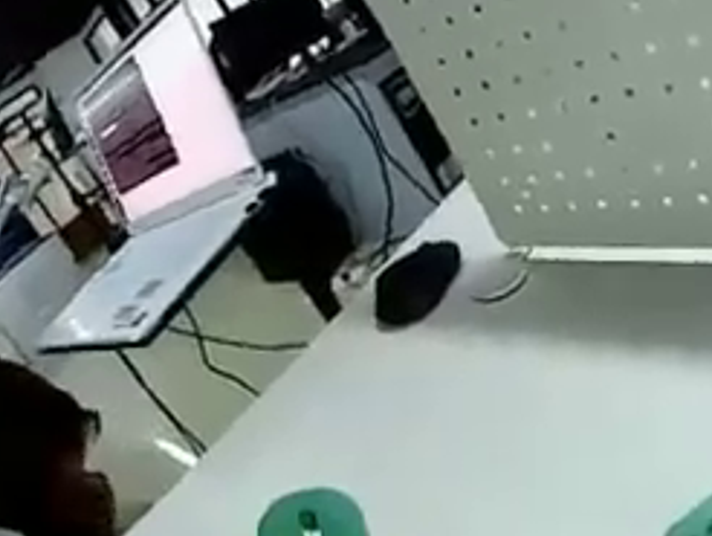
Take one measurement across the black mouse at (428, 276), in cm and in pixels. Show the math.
Physical size ≈ 8.8 cm
Edge pixels: (376, 312), (457, 257)
Size in pixels = √((457 - 376)² + (312 - 257)²) = 98 px
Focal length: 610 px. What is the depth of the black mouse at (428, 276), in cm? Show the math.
Depth = focal length · physical size / size in pixels = 610 · 8.8 / 98 = 54.8 cm
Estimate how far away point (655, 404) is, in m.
0.293
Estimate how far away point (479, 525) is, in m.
0.300
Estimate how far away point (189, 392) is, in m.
2.643
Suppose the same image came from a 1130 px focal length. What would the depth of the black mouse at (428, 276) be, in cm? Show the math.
Depth = focal length · physical size / size in pixels = 1130 · 8.8 / 98 = 101.5 cm
